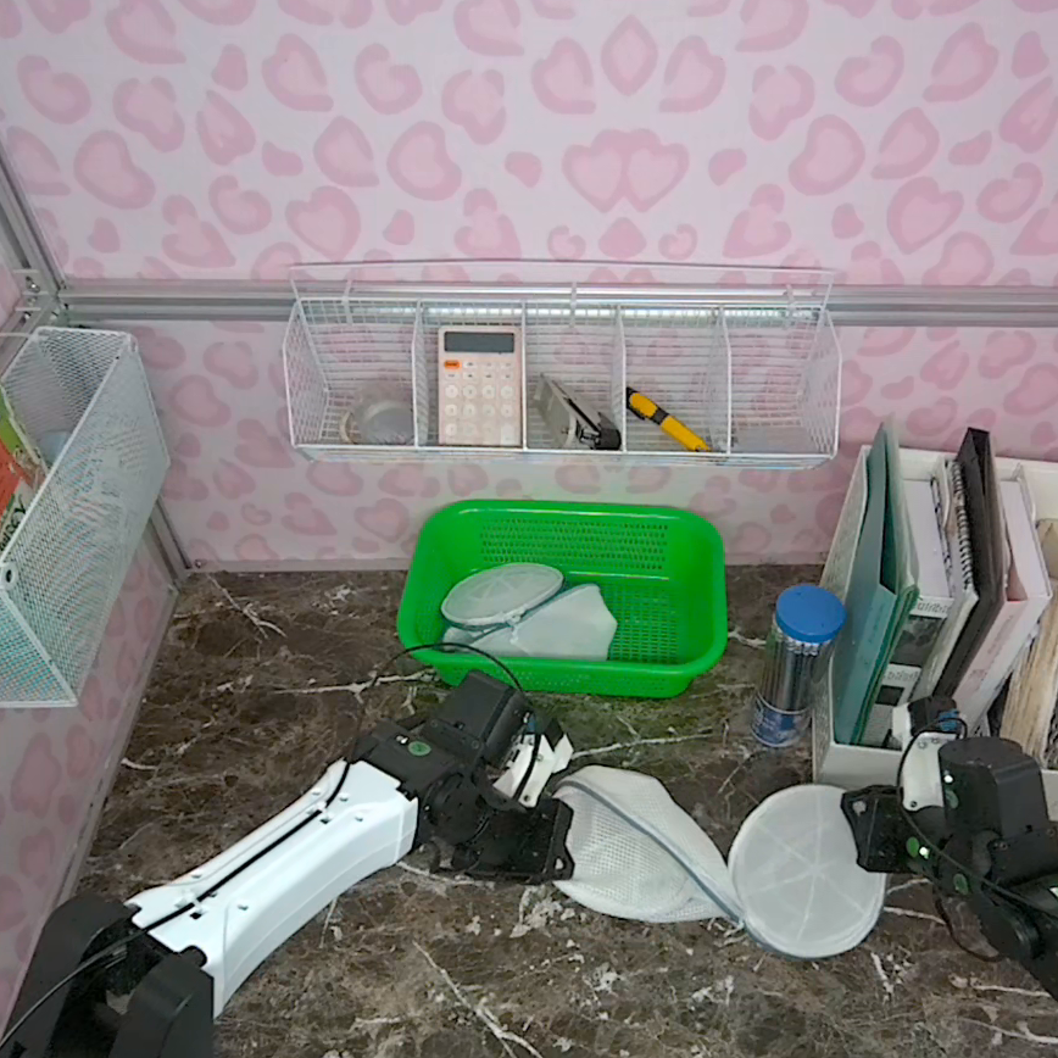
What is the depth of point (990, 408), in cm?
109.7
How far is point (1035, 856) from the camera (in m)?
0.63
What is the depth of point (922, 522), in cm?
92.7
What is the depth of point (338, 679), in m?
1.12
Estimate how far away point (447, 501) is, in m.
1.19
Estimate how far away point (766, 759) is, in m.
1.03
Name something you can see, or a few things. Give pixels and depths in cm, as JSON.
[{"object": "green plastic basket", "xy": [611, 595], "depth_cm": 119.9}, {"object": "yellow black utility knife", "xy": [640, 404], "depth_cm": 100.6}, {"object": "pencil tube blue lid standing", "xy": [812, 617], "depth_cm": 90.2}, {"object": "metal clips in shelf", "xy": [571, 423], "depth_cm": 90.9}, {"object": "white calculator", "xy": [480, 405], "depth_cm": 96.4}, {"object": "round metal tin", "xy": [385, 421], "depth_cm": 94.6}]
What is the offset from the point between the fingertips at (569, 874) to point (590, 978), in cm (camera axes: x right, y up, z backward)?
2.0, -11.3, -5.2
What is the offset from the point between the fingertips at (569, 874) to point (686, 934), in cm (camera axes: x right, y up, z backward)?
11.7, -8.0, -7.9
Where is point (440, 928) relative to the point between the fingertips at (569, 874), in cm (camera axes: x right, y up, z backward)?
-12.9, -7.7, -8.8
